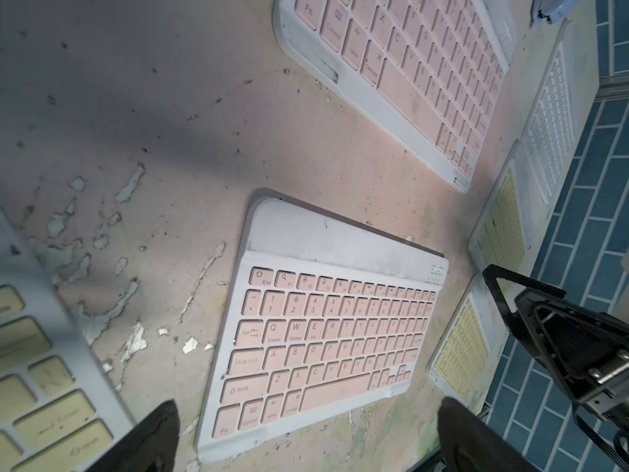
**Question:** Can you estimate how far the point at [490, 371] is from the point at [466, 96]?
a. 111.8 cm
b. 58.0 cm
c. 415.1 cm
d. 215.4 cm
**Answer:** b. 58.0 cm

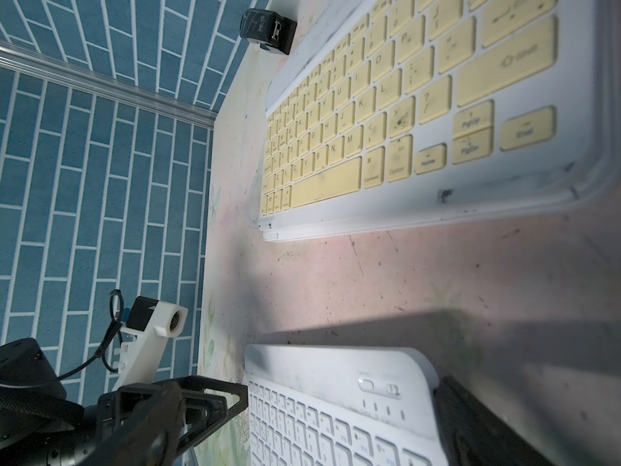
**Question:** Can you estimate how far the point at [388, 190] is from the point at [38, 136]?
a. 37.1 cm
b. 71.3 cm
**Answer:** b. 71.3 cm

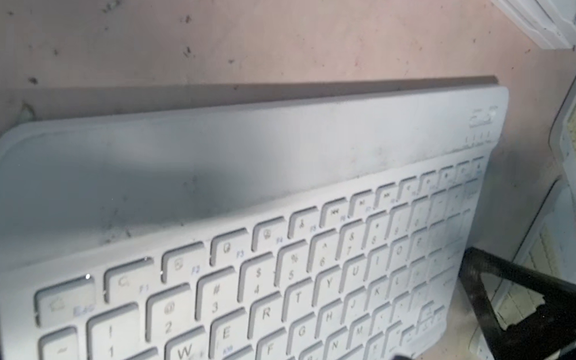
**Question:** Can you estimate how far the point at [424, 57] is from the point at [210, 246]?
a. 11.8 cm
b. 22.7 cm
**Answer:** a. 11.8 cm

